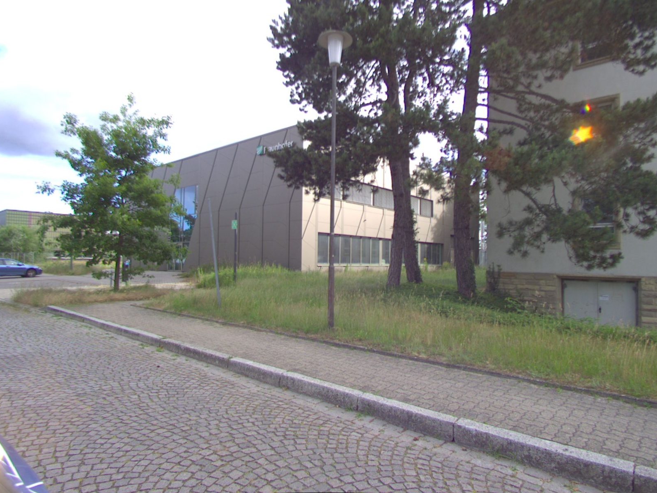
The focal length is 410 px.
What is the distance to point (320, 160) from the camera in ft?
37.8

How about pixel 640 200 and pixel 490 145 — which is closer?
pixel 490 145

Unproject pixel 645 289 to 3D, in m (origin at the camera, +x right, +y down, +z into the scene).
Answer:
(11.30, 1.48, 14.70)

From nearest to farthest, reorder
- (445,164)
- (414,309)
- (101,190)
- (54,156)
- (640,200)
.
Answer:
(414,309), (445,164), (640,200), (101,190), (54,156)

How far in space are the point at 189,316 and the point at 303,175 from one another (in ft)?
17.3

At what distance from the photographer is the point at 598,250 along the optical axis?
10774 millimetres

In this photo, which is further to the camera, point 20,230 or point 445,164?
point 20,230

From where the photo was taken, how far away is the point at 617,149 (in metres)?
10.8

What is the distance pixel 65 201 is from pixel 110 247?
2.79 metres

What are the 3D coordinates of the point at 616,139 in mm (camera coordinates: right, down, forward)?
(7397, -2664, 10567)

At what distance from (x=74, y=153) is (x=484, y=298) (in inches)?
656

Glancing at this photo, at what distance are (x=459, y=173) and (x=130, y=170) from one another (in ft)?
40.3

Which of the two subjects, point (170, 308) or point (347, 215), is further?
point (347, 215)

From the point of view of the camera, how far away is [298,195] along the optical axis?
26642mm

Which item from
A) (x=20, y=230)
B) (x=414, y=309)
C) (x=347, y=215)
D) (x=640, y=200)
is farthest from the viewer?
(x=20, y=230)

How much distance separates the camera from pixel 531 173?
29.8 feet

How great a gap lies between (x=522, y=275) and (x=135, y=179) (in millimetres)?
16065

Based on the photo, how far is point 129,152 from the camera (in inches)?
606

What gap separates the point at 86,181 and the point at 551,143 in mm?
14583

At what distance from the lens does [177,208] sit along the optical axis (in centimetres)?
1502

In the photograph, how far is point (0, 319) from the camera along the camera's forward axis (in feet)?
33.0

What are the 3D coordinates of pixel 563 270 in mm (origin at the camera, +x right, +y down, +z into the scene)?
(9389, 936, 16419)

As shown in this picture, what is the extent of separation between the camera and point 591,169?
10.1 meters
